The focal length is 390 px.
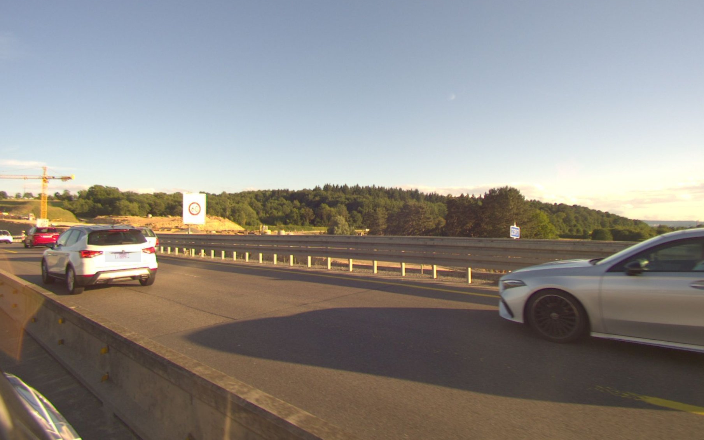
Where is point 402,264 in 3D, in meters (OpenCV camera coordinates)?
(1.41, 1.21, 10.90)

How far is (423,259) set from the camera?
10.4 m

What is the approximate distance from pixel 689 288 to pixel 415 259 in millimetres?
6856

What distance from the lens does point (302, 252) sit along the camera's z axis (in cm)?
1367

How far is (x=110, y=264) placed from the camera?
7.32 meters

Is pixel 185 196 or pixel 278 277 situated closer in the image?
pixel 278 277

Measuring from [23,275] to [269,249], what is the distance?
26.6ft

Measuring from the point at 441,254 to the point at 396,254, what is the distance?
4.61 ft

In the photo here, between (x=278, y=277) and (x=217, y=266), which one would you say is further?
(x=217, y=266)

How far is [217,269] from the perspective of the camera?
46.5ft

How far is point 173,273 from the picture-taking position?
797 cm

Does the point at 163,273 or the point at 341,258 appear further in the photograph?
the point at 341,258

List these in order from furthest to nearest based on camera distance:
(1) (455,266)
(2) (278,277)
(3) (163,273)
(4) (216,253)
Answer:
1. (4) (216,253)
2. (2) (278,277)
3. (1) (455,266)
4. (3) (163,273)

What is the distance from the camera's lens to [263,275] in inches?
478

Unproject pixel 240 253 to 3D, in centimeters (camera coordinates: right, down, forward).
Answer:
(-476, 137, 1651)

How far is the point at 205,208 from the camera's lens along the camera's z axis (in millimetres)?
21396

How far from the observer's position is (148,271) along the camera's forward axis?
299 inches

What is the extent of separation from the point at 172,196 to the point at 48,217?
45706 millimetres

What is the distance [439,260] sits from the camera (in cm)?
1023

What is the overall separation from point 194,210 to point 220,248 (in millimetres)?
4650

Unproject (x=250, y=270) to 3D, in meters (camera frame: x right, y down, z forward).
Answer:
(-3.61, 1.75, 13.76)

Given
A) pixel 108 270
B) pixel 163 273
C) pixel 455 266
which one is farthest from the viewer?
pixel 455 266

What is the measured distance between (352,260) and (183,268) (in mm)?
5247
